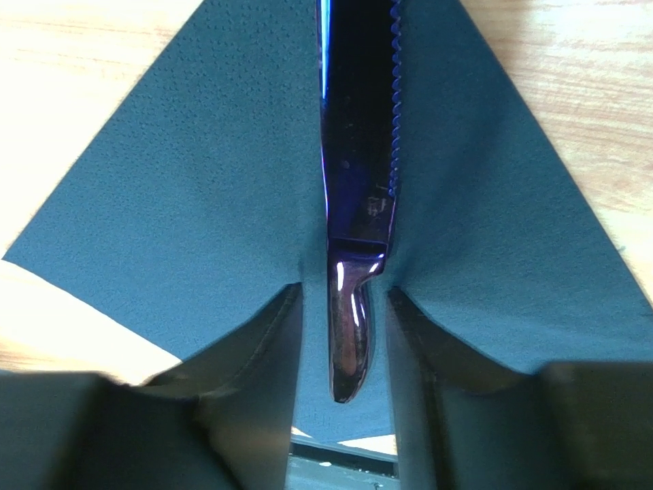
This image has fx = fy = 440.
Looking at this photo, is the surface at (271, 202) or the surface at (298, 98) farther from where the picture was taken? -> surface at (271, 202)
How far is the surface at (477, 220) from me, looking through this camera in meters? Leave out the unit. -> 0.122
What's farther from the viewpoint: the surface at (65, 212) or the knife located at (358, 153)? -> surface at (65, 212)
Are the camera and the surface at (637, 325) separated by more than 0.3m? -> no
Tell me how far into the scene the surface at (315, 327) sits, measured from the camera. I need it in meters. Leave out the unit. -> 0.180
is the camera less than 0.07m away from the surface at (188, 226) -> no
